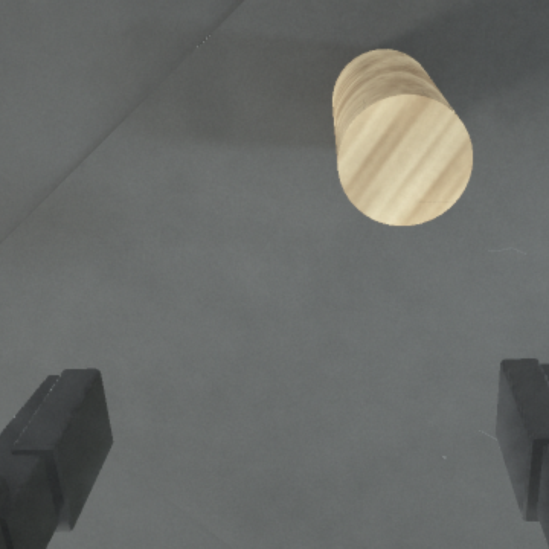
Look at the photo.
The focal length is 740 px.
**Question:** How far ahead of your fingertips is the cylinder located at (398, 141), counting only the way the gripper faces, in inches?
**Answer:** roughly 1.5 inches

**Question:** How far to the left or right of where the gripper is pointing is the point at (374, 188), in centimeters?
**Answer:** right 1.5 centimeters

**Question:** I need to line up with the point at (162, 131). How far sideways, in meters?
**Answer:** left 0.047 meters

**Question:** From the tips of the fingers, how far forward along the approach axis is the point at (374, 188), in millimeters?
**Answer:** roughly 39 millimeters

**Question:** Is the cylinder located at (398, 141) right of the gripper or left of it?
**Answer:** right

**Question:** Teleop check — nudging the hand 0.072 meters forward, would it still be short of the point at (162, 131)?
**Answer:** yep

